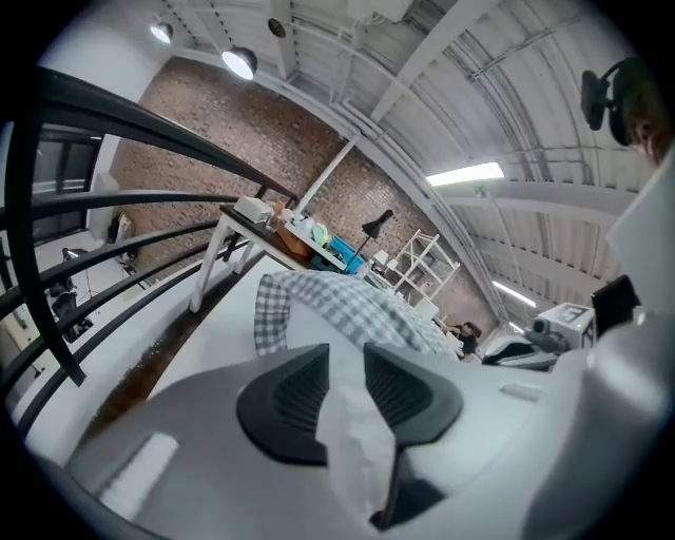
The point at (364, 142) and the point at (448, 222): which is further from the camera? point at (448, 222)
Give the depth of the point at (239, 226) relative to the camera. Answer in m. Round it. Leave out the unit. 0.7
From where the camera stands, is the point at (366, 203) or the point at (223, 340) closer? point at (223, 340)
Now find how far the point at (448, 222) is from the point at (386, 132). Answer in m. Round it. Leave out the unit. 2.2
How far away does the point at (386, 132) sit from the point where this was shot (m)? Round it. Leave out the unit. 2.4
